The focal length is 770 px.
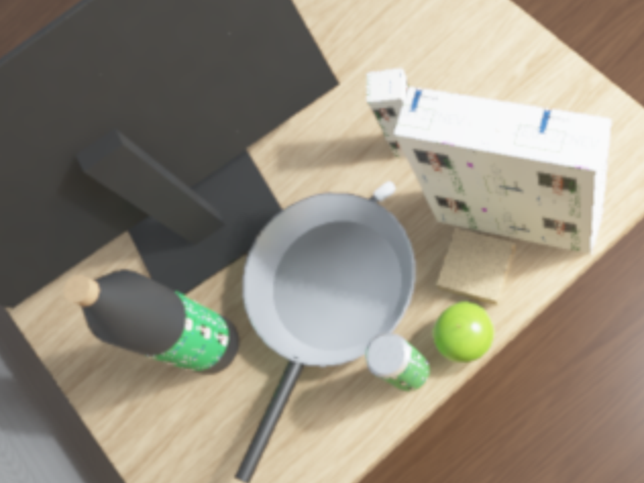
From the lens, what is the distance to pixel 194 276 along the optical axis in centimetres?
112.9

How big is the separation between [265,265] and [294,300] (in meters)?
0.063

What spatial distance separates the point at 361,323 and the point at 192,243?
282mm

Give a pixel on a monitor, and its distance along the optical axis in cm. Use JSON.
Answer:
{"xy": [104, 113], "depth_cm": 88.4}

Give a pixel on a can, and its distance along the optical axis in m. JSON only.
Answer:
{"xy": [396, 361], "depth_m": 0.868}

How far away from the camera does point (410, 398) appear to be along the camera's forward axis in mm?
984

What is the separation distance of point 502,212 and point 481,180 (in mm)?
97

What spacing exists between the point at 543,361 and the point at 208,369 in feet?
2.624

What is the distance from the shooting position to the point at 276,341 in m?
1.031

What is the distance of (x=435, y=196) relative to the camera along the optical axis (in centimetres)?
95.3

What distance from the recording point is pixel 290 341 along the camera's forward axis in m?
1.044

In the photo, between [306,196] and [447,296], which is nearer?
[447,296]

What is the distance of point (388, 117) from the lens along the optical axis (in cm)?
98.5

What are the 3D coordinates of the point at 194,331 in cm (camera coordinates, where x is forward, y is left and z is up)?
(96.3, 15.8, -11.3)

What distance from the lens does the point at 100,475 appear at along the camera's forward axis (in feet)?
4.021

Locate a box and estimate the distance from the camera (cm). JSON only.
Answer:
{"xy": [508, 166], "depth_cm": 78.7}

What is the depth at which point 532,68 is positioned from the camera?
3.533 ft

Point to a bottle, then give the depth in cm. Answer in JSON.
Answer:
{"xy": [153, 320], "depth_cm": 87.9}

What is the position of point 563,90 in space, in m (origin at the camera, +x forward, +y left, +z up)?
(1.052, -0.331, 0.206)
